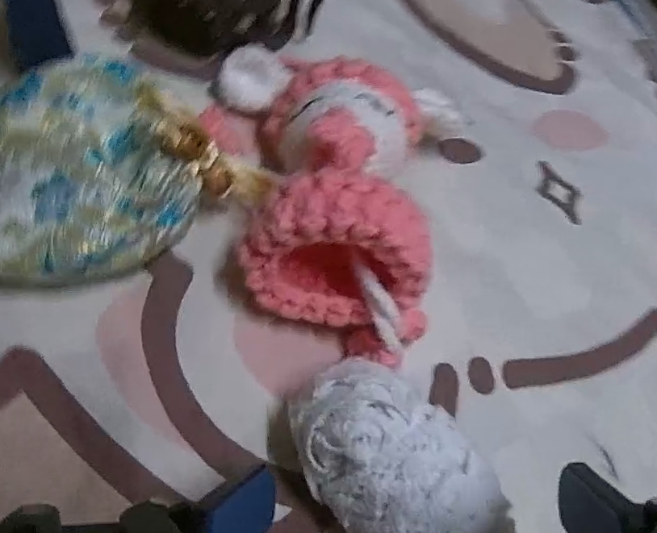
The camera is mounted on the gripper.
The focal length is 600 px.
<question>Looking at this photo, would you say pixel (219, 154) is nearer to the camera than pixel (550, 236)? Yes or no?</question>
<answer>yes</answer>
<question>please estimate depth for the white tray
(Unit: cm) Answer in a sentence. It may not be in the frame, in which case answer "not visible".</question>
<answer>not visible</answer>
